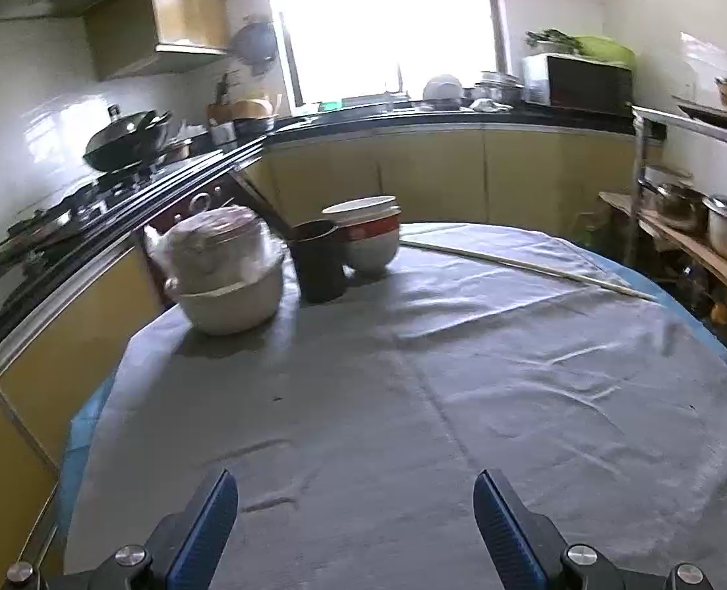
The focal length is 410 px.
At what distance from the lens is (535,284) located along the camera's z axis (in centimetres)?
56.7

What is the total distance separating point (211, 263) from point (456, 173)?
4.193ft

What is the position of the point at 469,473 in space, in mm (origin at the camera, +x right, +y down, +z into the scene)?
(91, 147, 307)

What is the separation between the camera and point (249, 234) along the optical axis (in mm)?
514

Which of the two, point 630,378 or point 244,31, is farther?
point 244,31

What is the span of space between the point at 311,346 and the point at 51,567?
523mm

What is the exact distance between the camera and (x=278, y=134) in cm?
153.4

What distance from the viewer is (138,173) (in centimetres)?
99.2

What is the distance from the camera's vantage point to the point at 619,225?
4.543 ft

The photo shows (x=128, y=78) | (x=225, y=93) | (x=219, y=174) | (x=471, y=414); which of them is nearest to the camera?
(x=471, y=414)

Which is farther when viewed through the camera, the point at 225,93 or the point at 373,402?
the point at 225,93

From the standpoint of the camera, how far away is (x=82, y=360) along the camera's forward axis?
1.789 feet

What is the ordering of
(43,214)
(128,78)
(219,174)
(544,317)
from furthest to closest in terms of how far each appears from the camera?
1. (128,78)
2. (219,174)
3. (43,214)
4. (544,317)

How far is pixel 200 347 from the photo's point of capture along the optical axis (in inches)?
21.00

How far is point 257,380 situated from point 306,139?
1.31 m

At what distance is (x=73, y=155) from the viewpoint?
1.13 m

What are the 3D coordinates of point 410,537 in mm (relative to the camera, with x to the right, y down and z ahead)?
(37, 180, 263)

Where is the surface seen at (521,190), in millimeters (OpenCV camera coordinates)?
(640, -449, 1545)

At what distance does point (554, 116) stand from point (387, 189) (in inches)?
30.81

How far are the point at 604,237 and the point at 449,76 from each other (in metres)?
0.92

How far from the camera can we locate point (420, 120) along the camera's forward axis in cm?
147.4

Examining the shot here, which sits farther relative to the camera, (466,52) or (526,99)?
(466,52)

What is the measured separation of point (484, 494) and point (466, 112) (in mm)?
1618
